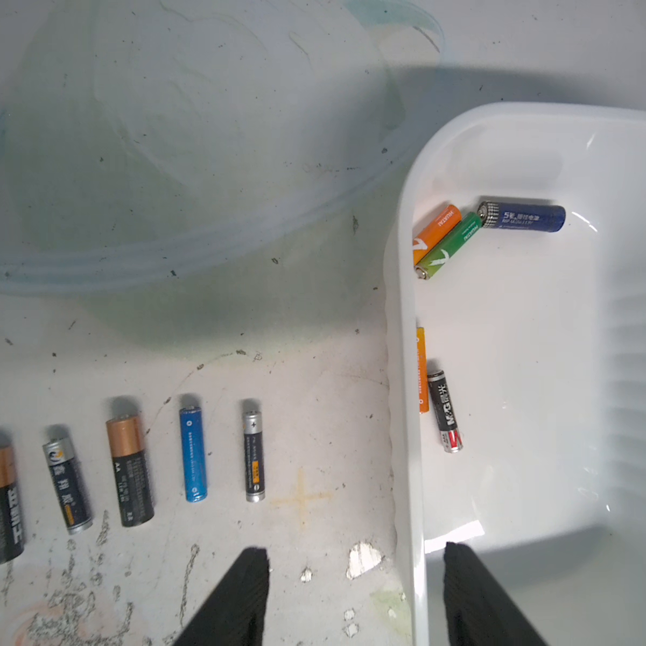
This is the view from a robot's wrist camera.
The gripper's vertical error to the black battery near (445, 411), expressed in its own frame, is 3.3 cm down.
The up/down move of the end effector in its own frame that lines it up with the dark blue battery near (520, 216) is 5.4 cm up.
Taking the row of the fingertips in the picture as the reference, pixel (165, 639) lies below it.
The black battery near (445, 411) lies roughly 11.1 cm from the fingertips.
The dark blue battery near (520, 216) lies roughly 17.6 cm from the fingertips.
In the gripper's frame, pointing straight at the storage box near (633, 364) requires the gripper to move down.
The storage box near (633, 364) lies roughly 20.7 cm from the fingertips.
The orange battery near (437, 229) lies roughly 14.8 cm from the fingertips.
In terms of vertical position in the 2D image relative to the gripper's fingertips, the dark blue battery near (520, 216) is further up.
